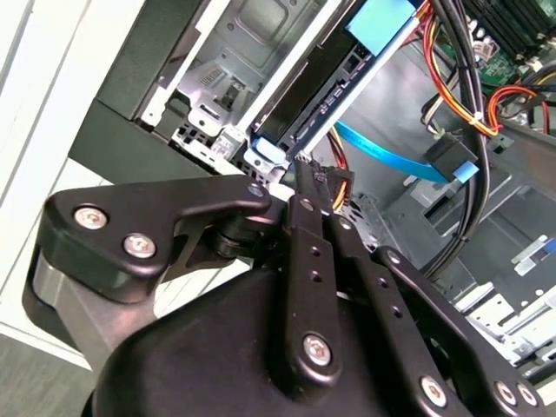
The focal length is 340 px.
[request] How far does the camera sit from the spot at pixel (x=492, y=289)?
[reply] The spot at pixel (x=492, y=289) sits about 230 mm away.
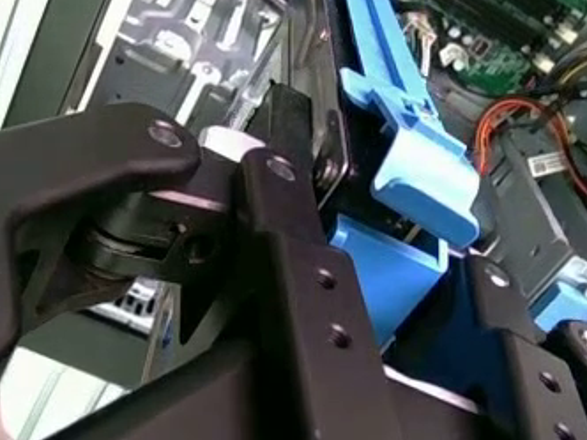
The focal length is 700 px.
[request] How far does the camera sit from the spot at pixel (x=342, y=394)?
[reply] The spot at pixel (x=342, y=394) sits about 74 mm away.
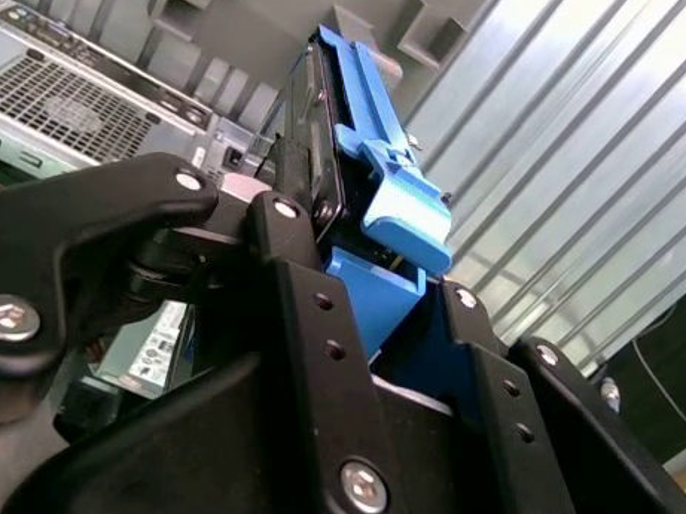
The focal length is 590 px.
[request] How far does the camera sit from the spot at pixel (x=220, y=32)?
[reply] The spot at pixel (x=220, y=32) sits about 418 mm away.
